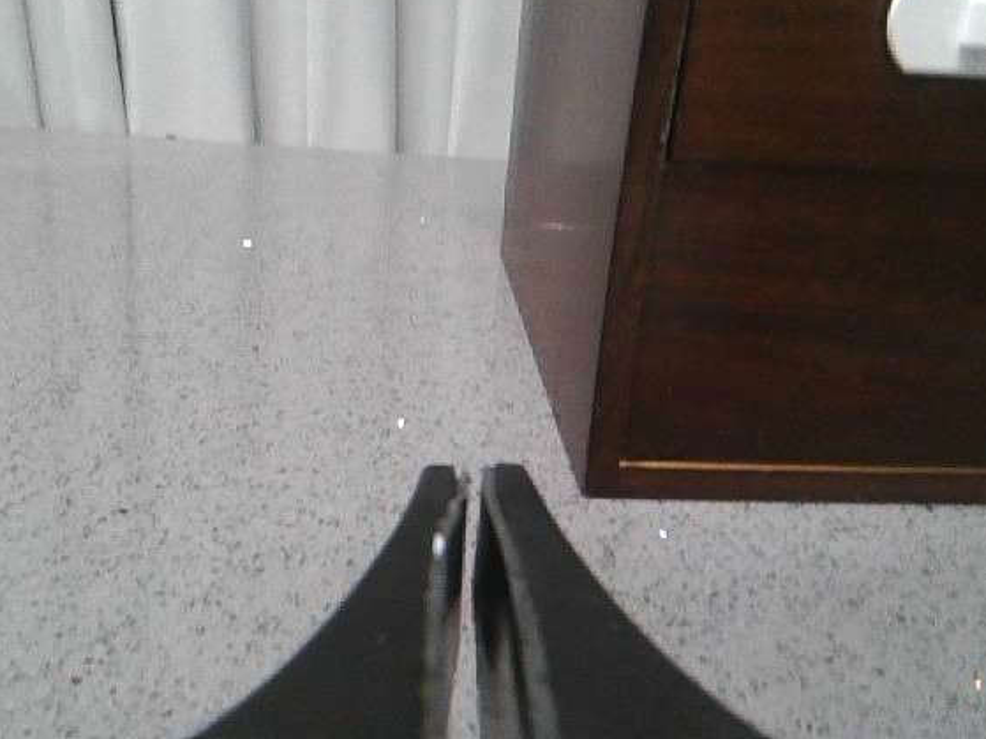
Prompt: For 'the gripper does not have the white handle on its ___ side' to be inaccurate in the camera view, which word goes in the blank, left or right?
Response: right

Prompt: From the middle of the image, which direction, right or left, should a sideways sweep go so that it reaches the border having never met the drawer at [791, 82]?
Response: left

